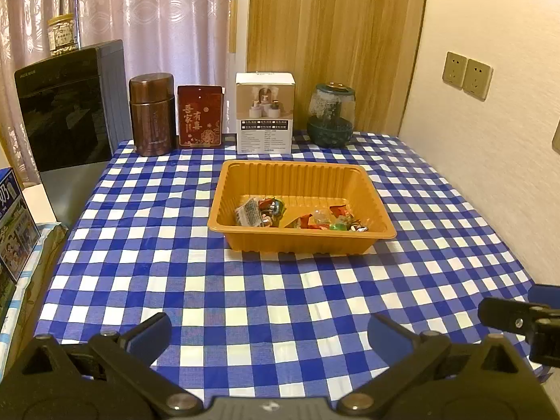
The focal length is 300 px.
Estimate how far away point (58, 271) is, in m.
0.390
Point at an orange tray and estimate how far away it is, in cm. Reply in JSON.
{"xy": [308, 186], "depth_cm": 57.6}
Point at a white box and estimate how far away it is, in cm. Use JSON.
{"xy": [263, 95], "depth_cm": 61.8}
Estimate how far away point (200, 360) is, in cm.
32.1
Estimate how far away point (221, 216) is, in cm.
44.7
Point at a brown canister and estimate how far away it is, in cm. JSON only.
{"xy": [152, 94], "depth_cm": 58.9}
